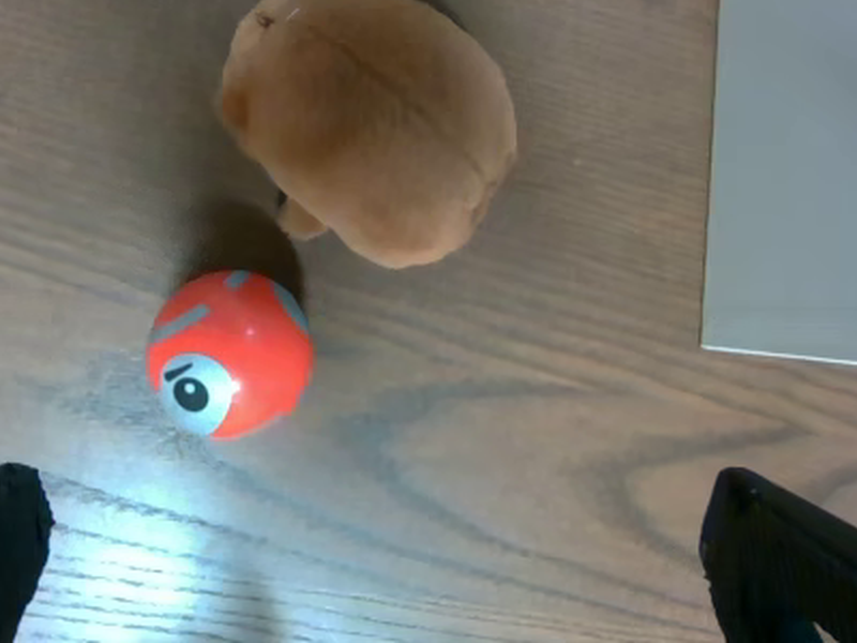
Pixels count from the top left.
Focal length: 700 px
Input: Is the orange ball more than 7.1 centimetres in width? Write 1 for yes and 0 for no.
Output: 0
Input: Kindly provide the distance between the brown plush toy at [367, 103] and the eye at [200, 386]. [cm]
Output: 10.4
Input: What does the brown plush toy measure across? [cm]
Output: 10.1
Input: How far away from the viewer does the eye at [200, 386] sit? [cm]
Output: 22.3
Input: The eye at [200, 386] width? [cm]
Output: 2.5
